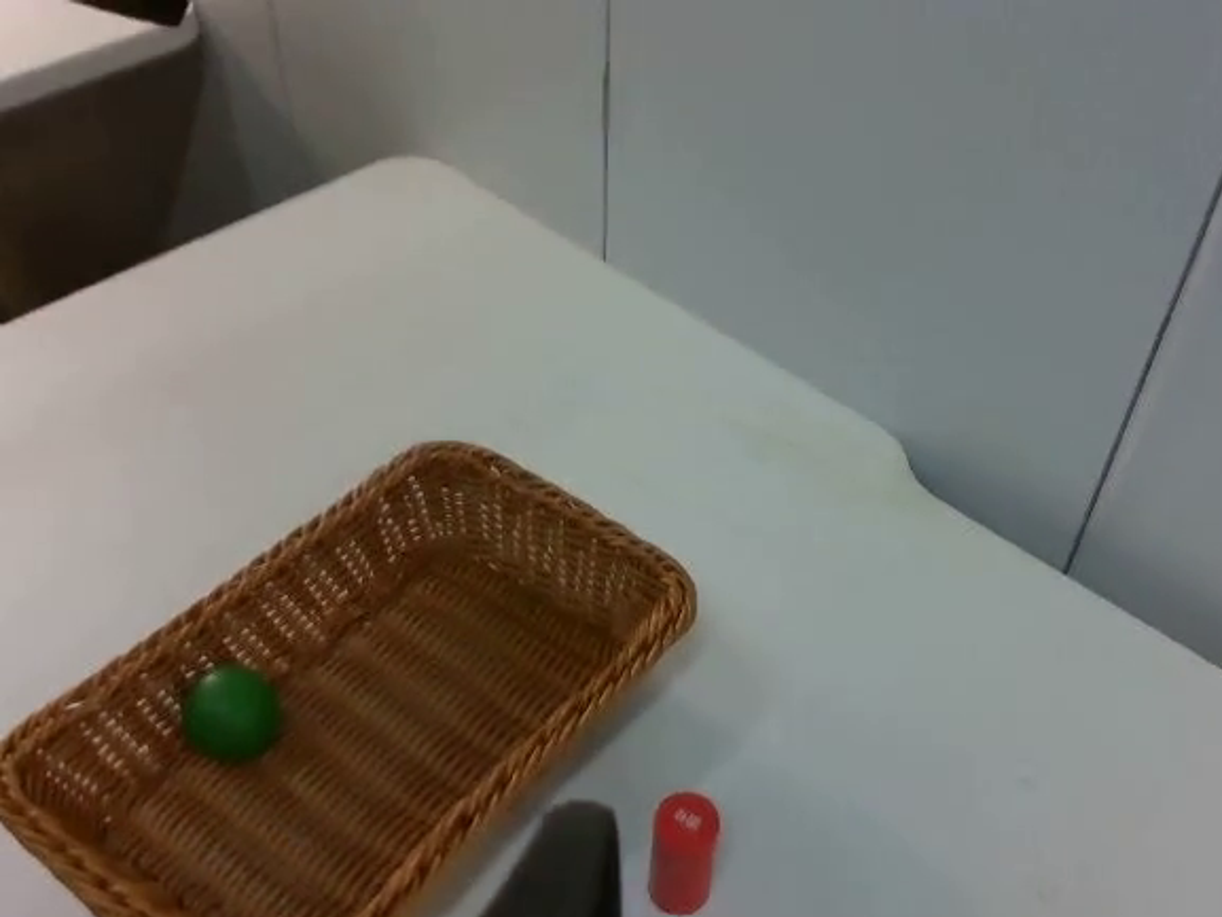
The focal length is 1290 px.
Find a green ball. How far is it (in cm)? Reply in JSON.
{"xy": [234, 710], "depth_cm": 61.5}
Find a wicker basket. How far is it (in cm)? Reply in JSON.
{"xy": [458, 615], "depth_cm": 71.6}
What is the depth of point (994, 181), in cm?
71.0
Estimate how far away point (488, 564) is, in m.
0.742
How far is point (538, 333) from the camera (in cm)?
91.8
